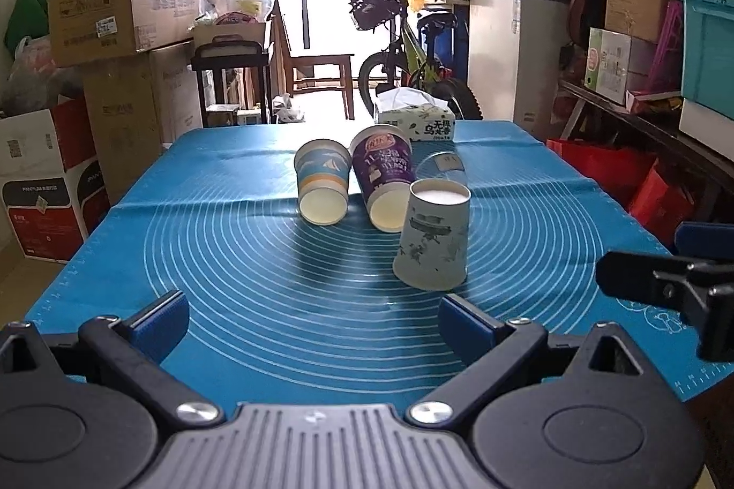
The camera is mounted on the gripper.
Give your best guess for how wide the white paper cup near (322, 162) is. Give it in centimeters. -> 5.3 cm
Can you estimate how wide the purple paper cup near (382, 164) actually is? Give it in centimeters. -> 6.0 cm
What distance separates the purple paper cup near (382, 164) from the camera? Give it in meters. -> 0.410 m
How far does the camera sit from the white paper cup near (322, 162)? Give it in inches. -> 16.8 in
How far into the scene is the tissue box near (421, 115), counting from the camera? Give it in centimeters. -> 62.6 cm
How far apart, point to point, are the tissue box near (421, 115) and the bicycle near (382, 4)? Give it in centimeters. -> 115.1 cm
